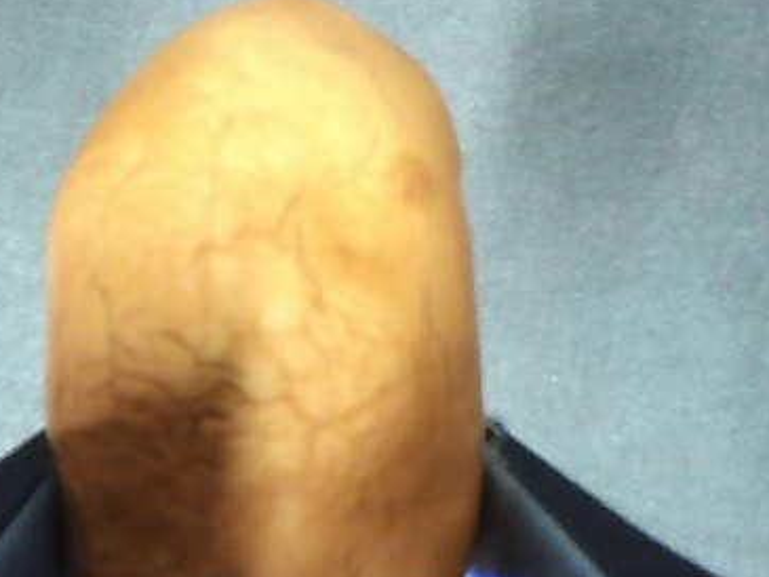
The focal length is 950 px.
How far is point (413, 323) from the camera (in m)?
0.098
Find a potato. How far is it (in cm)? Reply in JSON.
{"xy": [262, 344], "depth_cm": 9.1}
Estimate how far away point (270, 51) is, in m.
0.103
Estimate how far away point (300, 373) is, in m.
0.092
